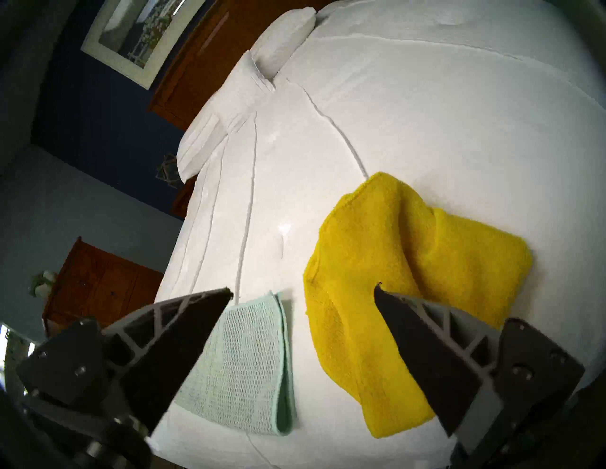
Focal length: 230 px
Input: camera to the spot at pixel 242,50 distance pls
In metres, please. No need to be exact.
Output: 1.59 metres
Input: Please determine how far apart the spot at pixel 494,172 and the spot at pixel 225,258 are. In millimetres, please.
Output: 442 millimetres
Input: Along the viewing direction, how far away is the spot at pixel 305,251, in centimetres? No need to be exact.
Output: 28 centimetres
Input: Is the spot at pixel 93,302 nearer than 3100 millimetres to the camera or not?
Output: yes
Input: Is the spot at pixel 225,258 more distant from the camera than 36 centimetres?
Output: yes
